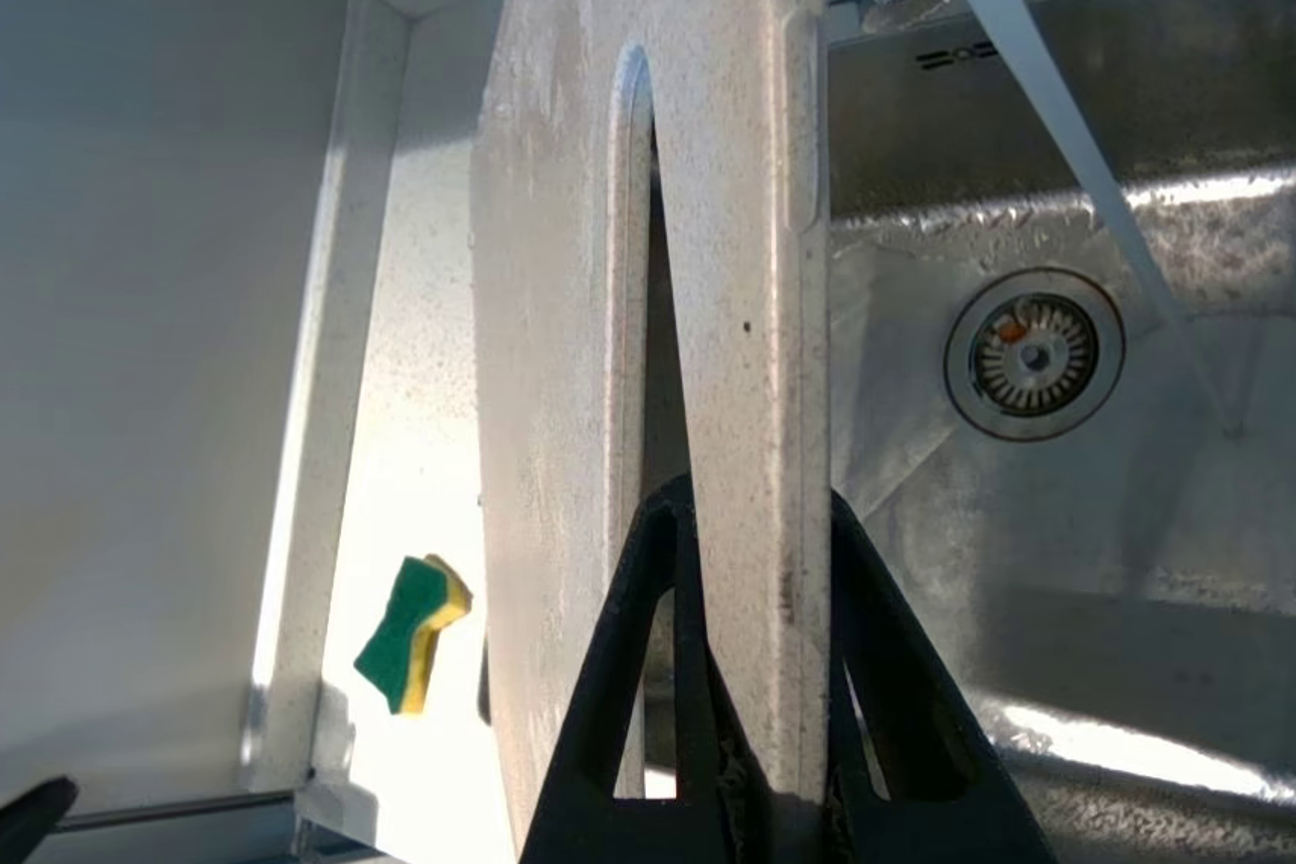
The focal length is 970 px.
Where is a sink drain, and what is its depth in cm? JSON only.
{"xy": [1037, 334], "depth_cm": 66.6}
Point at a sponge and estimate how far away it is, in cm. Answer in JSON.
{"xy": [431, 591], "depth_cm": 64.9}
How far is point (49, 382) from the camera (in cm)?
57.8
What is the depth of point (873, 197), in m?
0.713
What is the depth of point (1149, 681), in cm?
59.7
